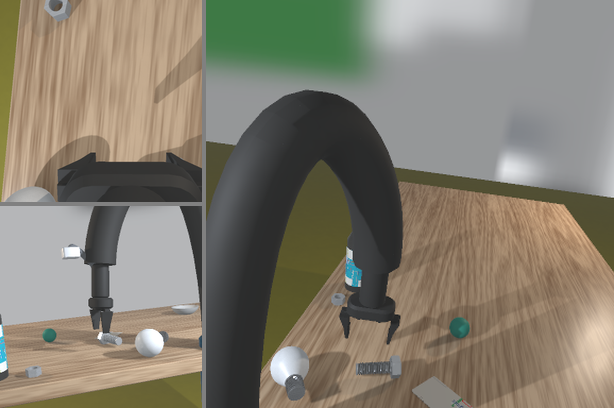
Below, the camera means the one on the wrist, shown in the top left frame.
<question>Tell me the horizontal and vertical moves to align the end effector with the nut.</question>
<answer>8.2 cm to the left, 15.2 cm up</answer>
<question>how far do the fingers have to go forward to get to the nut</question>
<answer>4.8 cm</answer>
